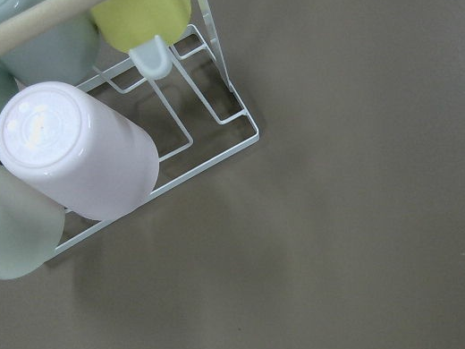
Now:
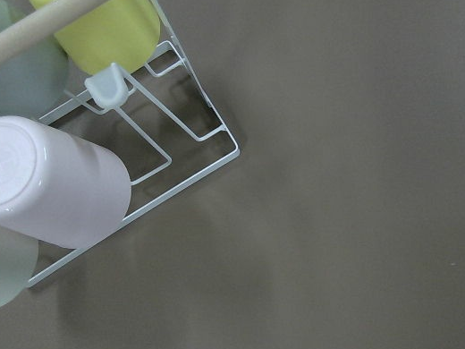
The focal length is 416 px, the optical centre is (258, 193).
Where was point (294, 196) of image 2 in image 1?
[312, 182]
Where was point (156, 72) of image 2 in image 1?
[180, 55]
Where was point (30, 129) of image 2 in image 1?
[75, 95]
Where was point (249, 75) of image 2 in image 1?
[270, 63]
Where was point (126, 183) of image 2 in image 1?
[155, 159]
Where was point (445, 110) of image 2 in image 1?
[461, 105]
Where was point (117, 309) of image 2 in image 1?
[133, 286]
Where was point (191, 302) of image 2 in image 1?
[207, 281]
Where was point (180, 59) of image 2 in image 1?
[203, 43]
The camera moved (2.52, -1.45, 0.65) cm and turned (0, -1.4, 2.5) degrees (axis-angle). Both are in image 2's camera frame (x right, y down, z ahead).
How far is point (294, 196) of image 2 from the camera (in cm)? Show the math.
In image 1: (312, 182)
Lens distortion: small
Corrected for the turn = (312, 182) rotated by (0, 1.4, -2.5) degrees = (322, 179)
Parallax in x = 322 − 294 = 28 px
Pixels from centre = 322 − 258 = 64 px
Depth = (focal length × move right − pixels from centre × move ahead) ÷ parallax = (416 × 2.52 − 64 × 0.65) ÷ 28 = (1048.32 − 41.6) ÷ 28 = 1006.72 ÷ 28 = 36.0 cm
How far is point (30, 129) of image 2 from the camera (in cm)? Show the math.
In image 1: (75, 95)
Lens distortion: small
Corrected for the turn = (75, 95) rotated by (0, 1.4, -2.5) degrees = (83, 104)
Parallax in x = 83 − 30 = 53 px
Pixels from centre = 83 − 258 = -175 px
Depth = (focal length × move right − pixels from centre × move ahead) ÷ parallax = (416 × 2.52 − (-175) × 0.65) ÷ 53 = (1048.32 − (-113.75)) ÷ 53 = 1162.07 ÷ 53 = 21.9 cm
